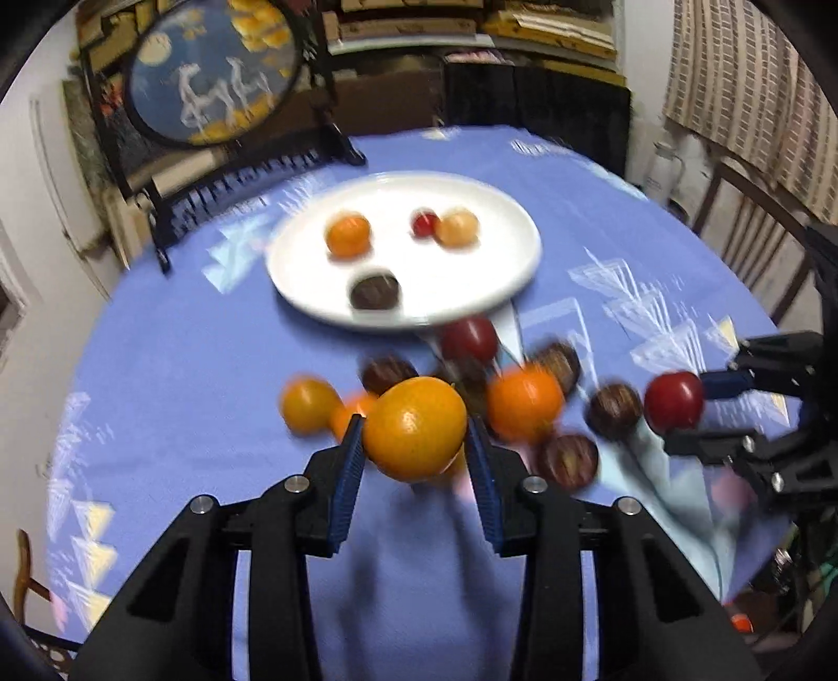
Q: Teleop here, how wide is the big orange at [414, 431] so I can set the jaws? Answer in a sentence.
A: It's about 33 mm across.
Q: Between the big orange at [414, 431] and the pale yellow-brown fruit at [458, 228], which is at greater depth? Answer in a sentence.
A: I think the pale yellow-brown fruit.
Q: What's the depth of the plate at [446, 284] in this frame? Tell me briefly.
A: 269 mm or so.
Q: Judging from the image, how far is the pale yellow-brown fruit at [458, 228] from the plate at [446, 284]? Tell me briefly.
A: Estimated: 59 mm.
